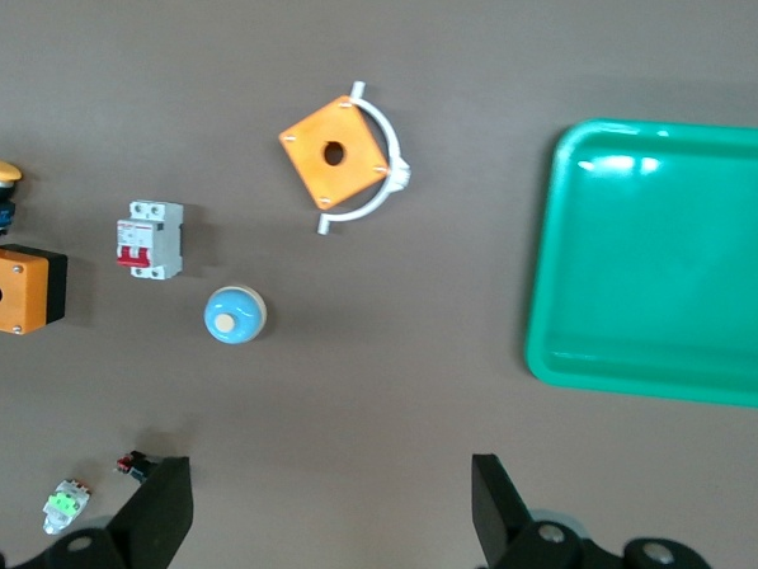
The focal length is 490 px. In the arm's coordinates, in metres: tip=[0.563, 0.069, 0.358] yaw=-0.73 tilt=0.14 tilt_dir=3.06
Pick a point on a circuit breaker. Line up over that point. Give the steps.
Circuit breaker: at (150, 239)
Spot straight below the gripper: (388, 274)
Offset right in the picture ≈ -0.228 m
Offset up in the picture ≈ 0.043 m
Picture right, in the arm's axes = (cos(yaw), sin(yaw)) = (cos(-0.73), sin(-0.73)) = (0.745, -0.667)
Picture up, in the arm's axes = (-sin(yaw), cos(yaw)) = (0.667, 0.745)
Move = offset right · picture right + offset up · picture up = -0.228 · (0.745, -0.667) + 0.043 · (0.667, 0.745) = (-0.141, 0.184) m
New position = tip + move = (0.563, 0.069) + (-0.141, 0.184) = (0.422, 0.253) m
Length of the move = √((-0.141)² + 0.184²) = 0.232 m
Lined up before moving (within 0.02 m)? 0.232 ≥ 0.02, so no
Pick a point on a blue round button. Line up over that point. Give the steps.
Blue round button: at (235, 316)
Spot straight below the gripper: (388, 274)
Offset right in the picture ≈ -0.157 m
Offset up in the picture ≈ -0.040 m
Picture right, in the arm's axes = (cos(yaw), sin(yaw)) = (cos(-0.73), sin(-0.73)) = (0.745, -0.667)
Picture up, in the arm's axes = (-sin(yaw), cos(yaw)) = (0.667, 0.745)
Move = offset right · picture right + offset up · picture up = -0.157 · (0.745, -0.667) + (-0.040) · (0.667, 0.745) = (-0.144, 0.075) m
New position = tip + move = (0.563, 0.069) + (-0.144, 0.075) = (0.419, 0.144) m
Length of the move = √((-0.144)² + 0.075²) = 0.162 m
Lined up before moving (within 0.02 m)? 0.162 ≥ 0.02, so no
